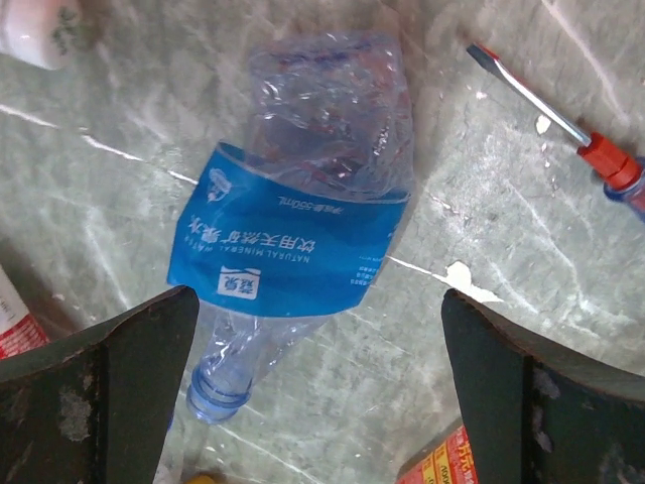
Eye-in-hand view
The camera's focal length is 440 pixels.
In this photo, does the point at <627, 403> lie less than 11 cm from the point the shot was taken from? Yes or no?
Yes.

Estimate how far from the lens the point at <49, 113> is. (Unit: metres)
About 0.198 m.

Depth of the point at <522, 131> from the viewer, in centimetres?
Close to 17.7 cm.

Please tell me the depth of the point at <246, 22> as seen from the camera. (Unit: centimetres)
17.0 cm or so.

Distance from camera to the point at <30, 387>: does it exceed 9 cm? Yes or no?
No.

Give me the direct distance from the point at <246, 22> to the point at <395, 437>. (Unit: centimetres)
Roughly 24.8 cm in a straight line.

